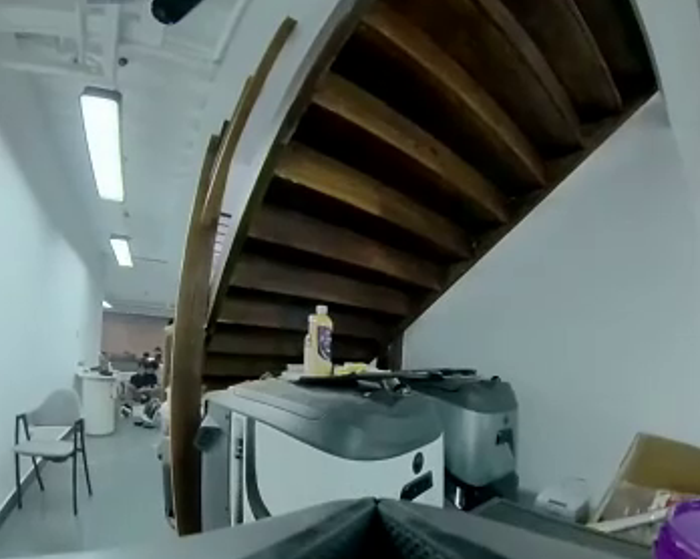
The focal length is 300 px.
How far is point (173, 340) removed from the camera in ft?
4.79

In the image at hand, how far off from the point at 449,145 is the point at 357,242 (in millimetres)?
626

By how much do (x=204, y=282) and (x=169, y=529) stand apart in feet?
5.25

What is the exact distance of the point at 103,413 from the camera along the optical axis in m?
3.12

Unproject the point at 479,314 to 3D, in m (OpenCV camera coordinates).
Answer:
(0.750, 0.184, 1.663)

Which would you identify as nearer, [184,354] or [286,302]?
[184,354]

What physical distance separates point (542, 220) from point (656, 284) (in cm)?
66.4

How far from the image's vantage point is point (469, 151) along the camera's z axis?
1.33 m

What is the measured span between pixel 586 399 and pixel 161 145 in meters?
3.15

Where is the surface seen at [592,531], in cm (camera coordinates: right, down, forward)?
(46.3, 45.6, 34.0)

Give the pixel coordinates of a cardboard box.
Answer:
[680, 471]

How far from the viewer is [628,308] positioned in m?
1.02

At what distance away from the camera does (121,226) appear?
3405 millimetres

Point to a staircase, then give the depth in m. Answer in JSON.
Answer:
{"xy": [405, 149], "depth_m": 1.155}

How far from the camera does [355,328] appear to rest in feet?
6.77

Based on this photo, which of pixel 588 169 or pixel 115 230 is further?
pixel 115 230

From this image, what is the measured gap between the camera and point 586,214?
127.4cm

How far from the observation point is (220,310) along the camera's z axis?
1.50m

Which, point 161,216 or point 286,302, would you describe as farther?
point 161,216
